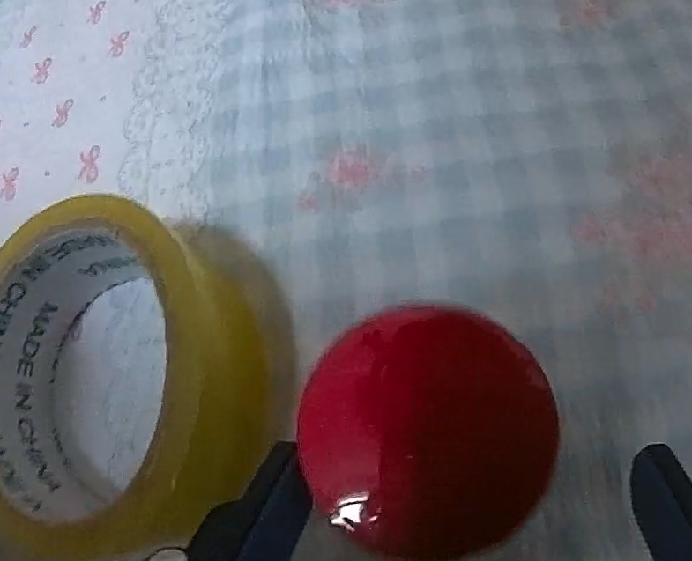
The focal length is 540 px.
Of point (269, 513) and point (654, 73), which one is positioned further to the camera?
point (654, 73)

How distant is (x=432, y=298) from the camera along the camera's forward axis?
153 millimetres

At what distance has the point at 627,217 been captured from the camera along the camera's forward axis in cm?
14.9

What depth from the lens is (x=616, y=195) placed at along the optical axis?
152mm

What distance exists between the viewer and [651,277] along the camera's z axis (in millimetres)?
141

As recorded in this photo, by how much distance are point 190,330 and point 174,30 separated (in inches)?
6.30

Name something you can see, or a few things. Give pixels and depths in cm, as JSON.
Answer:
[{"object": "glossy red round lid", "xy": [428, 431], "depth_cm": 10.2}]

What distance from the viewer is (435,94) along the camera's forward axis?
7.00 inches

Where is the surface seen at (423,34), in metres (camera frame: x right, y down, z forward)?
(0.025, -0.093, 0.189)

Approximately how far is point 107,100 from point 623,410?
0.756 feet

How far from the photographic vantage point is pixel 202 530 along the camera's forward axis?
0.281ft

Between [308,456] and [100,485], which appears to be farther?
[100,485]

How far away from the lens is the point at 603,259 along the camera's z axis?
147 millimetres

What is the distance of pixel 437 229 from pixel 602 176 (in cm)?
5.6

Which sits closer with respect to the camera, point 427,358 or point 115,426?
point 427,358

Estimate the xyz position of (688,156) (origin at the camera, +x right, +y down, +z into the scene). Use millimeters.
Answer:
(111, -44, 151)

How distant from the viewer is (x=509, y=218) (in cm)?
15.7
